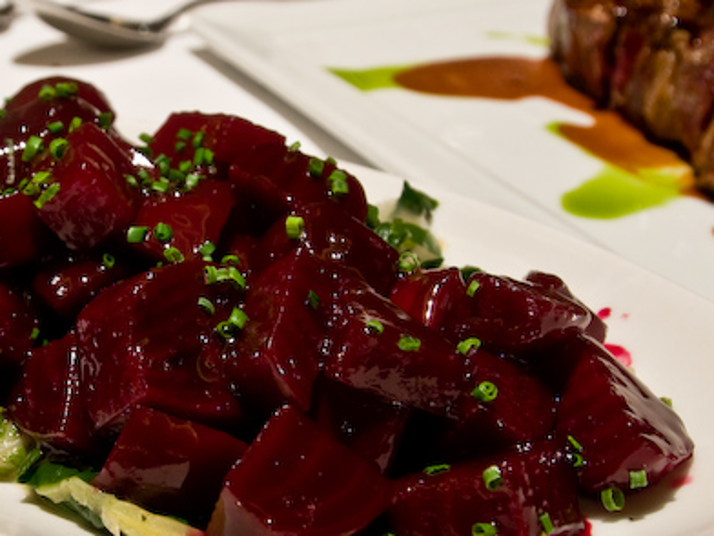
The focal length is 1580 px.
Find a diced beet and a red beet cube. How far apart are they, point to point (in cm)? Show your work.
Diced beet: at (492, 310), depth ≈ 29.0 cm
Red beet cube: at (489, 507), depth ≈ 26.5 cm
Gap in the image plane ≈ 3.2 cm
Depth gap = 29.0 - 26.5 = 2.5 cm
Total distance = sqrt(gap in the image plane^2 + depth gap^2) = sqrt(3.2^2 + 2.5^2) = 4.1 cm
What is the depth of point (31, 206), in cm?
30.0
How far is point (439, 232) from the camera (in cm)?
35.5
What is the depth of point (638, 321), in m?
0.323
